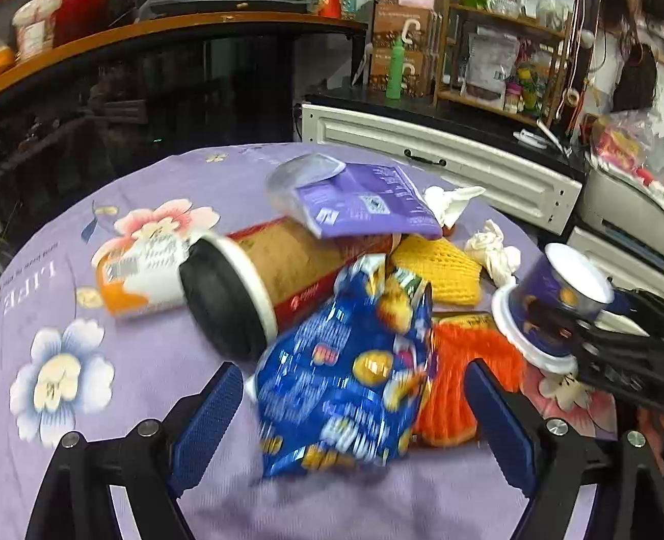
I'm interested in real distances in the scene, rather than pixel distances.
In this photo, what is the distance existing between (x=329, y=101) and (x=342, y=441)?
876 mm

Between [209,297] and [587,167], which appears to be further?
[587,167]

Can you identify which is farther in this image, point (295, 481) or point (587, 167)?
point (587, 167)

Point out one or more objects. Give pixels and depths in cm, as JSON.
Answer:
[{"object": "blue snack bag", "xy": [347, 379], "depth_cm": 13.5}]

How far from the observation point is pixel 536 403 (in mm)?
185

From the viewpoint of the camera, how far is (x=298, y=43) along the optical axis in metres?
1.115

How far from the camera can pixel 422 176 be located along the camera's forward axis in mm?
460

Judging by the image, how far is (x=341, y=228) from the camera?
0.196 meters

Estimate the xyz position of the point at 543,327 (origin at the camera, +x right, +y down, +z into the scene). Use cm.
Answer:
(14.0, 3.8, 17.1)

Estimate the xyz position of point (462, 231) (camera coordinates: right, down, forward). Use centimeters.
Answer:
(15.6, -4.6, 34.9)

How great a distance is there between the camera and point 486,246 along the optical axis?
273mm

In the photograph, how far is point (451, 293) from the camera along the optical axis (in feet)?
0.824

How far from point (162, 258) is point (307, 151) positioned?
14.30 inches

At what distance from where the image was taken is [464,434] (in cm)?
14.3

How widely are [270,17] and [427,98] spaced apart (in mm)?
543

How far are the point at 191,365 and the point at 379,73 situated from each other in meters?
1.029

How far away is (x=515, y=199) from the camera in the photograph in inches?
25.63

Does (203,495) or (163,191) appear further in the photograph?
(163,191)
